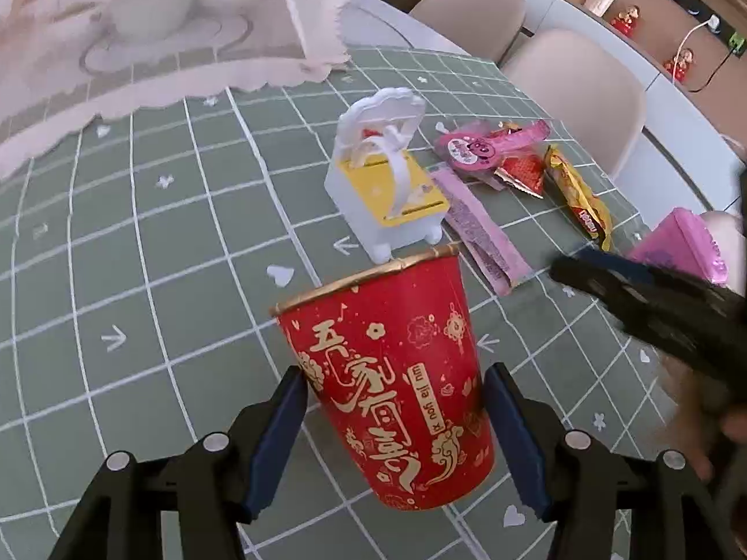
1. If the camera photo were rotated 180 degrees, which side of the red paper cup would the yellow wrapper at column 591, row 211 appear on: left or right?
left
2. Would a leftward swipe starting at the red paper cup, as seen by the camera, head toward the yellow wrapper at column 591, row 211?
no
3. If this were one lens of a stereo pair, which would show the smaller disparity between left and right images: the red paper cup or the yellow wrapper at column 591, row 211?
the yellow wrapper
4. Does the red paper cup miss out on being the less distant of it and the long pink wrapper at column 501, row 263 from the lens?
no
